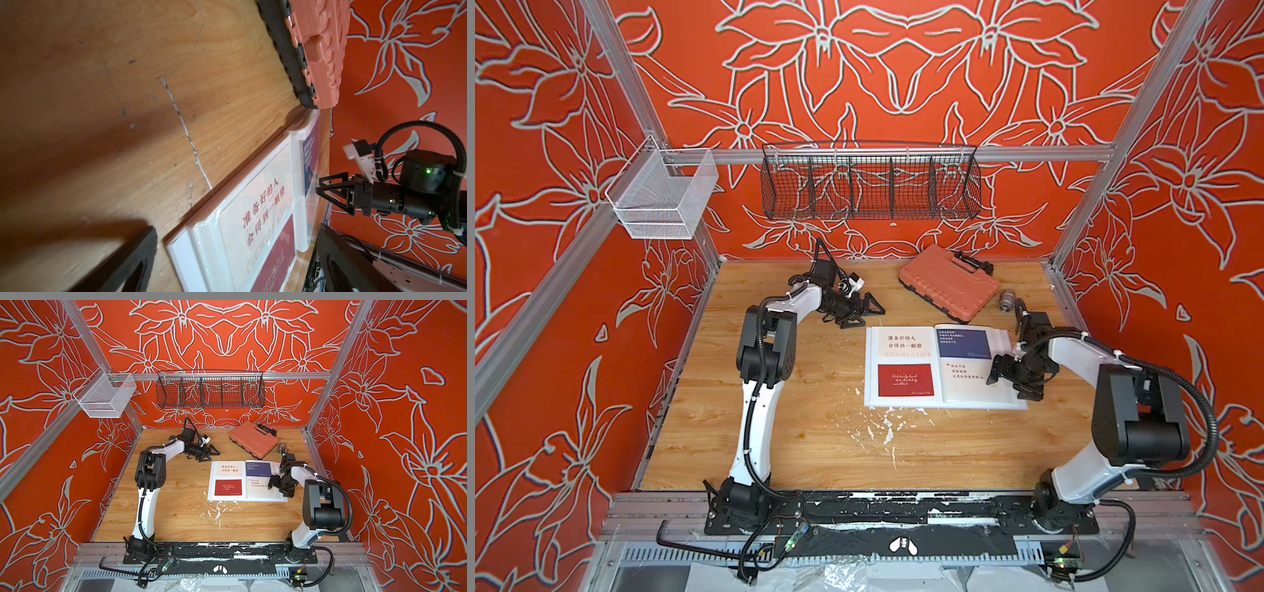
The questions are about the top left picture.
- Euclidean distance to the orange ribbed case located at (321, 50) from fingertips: 19.0 centimetres.
